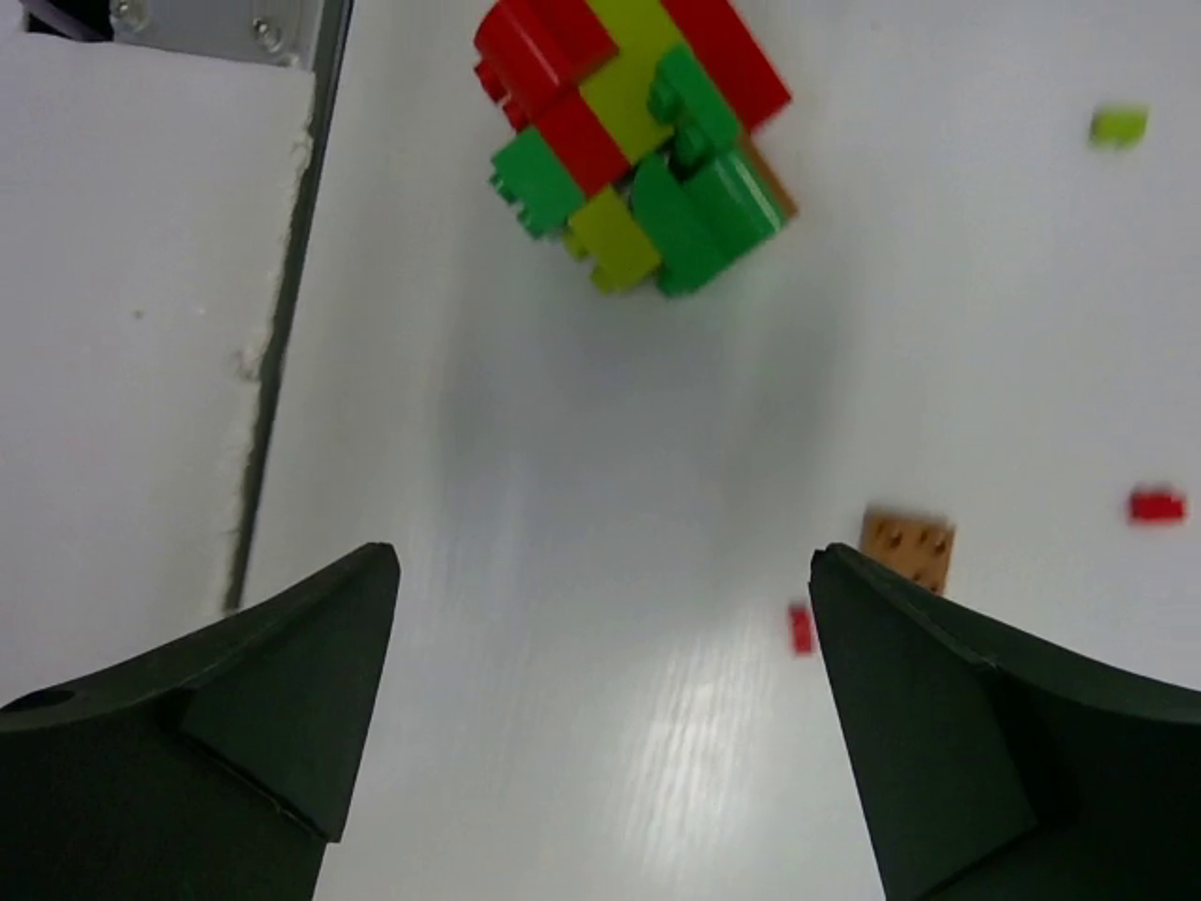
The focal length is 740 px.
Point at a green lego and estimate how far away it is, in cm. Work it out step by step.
Pixel: (532, 179)
Endpoints: (507, 147), (564, 224)
Span in the image = √((564 − 507)² + (224 − 147)²) = 96 px
True span ≈ 3.1 cm
Distance = focal length × true span ÷ span in the image = 740 × 3.1 ÷ 96 = 23.9 cm
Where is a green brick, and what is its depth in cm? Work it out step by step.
Pixel: (665, 214)
Endpoints: (633, 183), (703, 282)
Span in the image = √((703 − 633)² + (282 − 183)²) = 121 px
True span ≈ 4.2 cm
Distance = focal length × true span ÷ span in the image = 740 × 4.2 ÷ 121 = 25.7 cm
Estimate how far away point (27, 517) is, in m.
0.309
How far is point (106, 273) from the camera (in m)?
0.305
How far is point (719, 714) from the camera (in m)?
0.289
